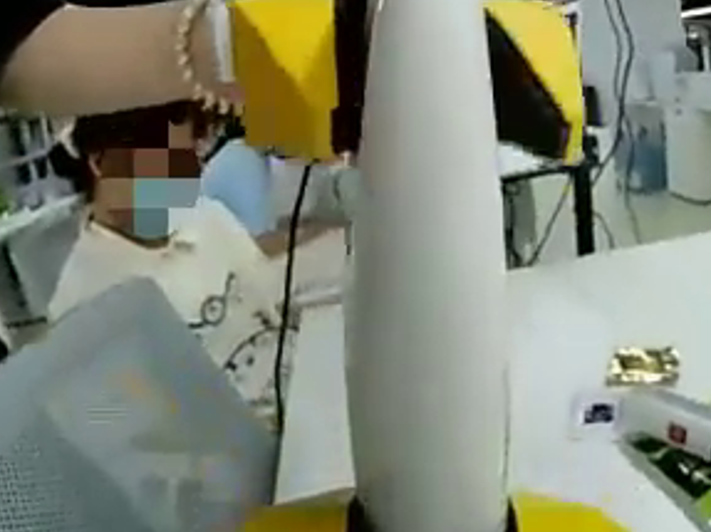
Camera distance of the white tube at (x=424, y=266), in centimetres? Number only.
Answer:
7.5
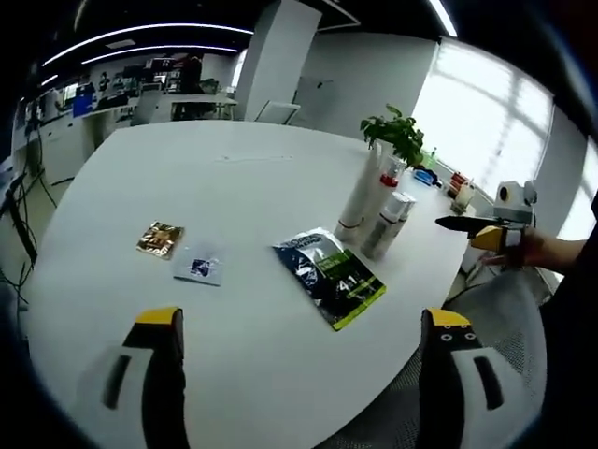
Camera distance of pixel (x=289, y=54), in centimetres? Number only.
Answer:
208.5
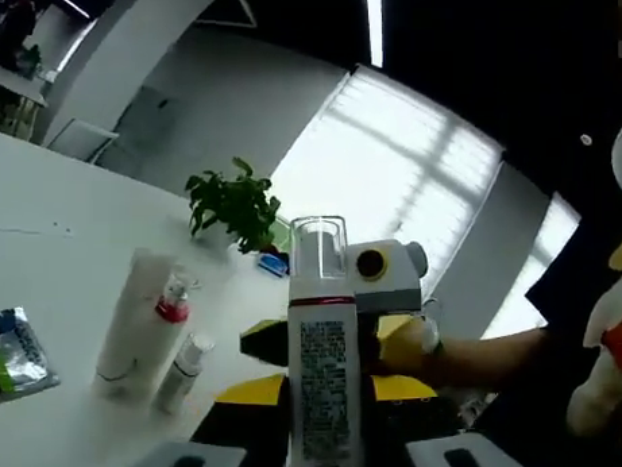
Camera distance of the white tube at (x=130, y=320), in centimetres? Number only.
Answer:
21.6
